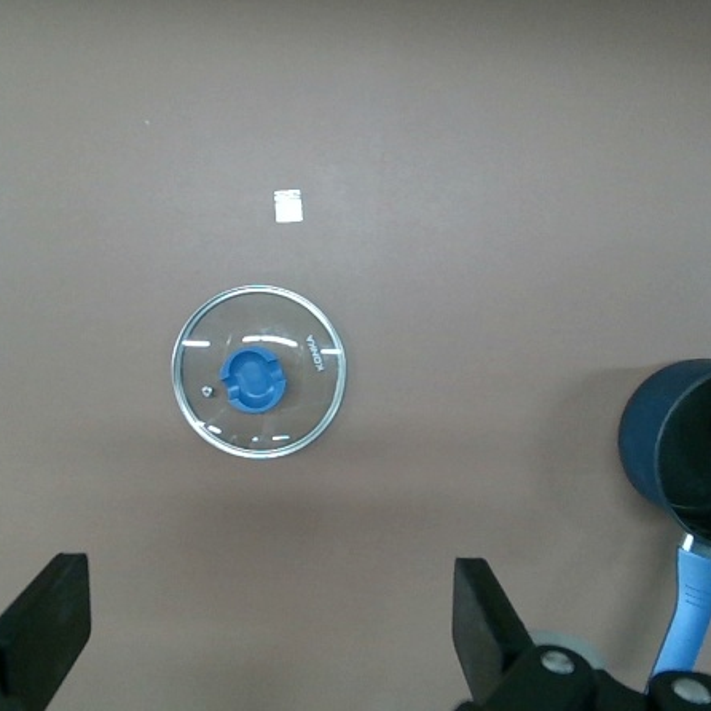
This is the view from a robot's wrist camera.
Question: By how much, and which way, is the blue knob off to the side of the gripper?
Answer: About 4.5 cm to the left, I think.

Question: Please tell me the depth of the blue knob as seen from the camera.
Answer: Looks like 56.5 cm.

